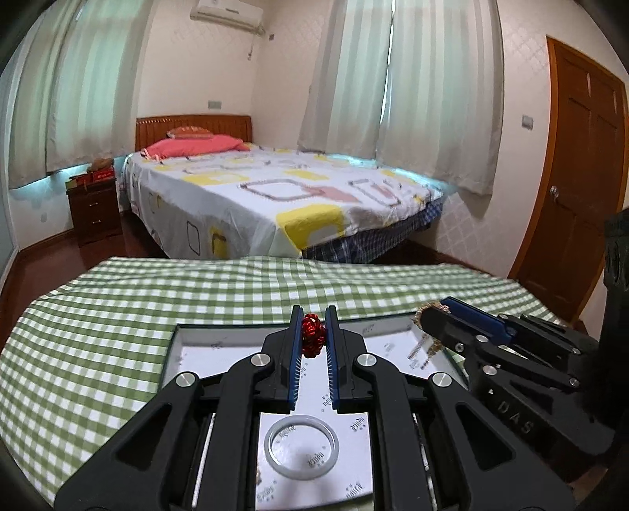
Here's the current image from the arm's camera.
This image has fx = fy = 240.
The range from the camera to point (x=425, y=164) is 57.1 inches.
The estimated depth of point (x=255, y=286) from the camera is 15.4 inches.
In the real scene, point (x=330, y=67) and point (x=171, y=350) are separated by 87.1 inches, point to point.
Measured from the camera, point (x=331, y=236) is 24.6 inches away.
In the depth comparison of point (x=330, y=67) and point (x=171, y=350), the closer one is point (x=171, y=350).
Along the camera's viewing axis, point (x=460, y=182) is 54.0 inches out.
